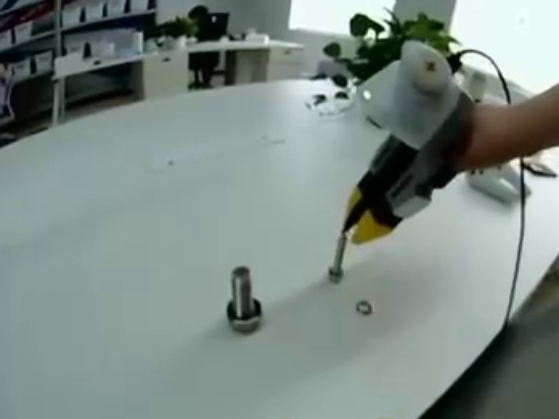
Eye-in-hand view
### Now find how far the white table at <113, 283> is from the loose washer at <363, 307>.
(a) 49.1 cm
(b) 80.4 cm
(c) 29.9 cm
c

### At what distance from the camera does the thin upright stud at <338, 259> appear?
(a) 19.8 cm
(b) 38.0 cm
b

### Which one is more distant from the lens: the white table at <113, 283> or the spot at pixel <53, 225>?
(a) the spot at pixel <53, 225>
(b) the white table at <113, 283>
a

### Along the viewing direction, how far away is the loose washer at <363, 307>?
(a) 66.2 cm
(b) 35.5 cm
b

